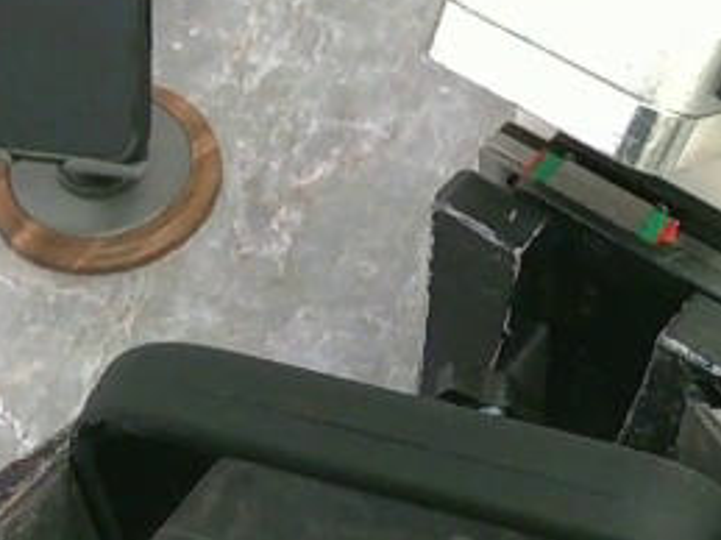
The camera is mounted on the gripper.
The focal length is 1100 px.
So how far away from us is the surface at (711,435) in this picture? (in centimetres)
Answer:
12.8 centimetres, roughly.
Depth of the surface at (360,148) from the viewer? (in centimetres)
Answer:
The surface at (360,148) sits about 45.9 centimetres away.
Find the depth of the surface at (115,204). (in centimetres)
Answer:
43.1 centimetres or so.
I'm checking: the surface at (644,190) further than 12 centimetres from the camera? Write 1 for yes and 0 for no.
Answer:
1
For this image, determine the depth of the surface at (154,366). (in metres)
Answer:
Depth: 0.120 metres.
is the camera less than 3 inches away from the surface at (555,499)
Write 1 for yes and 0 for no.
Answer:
0
